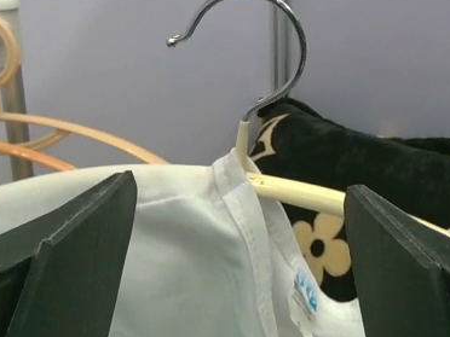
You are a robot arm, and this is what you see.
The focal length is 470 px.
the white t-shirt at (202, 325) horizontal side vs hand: left
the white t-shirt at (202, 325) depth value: 0.213 meters
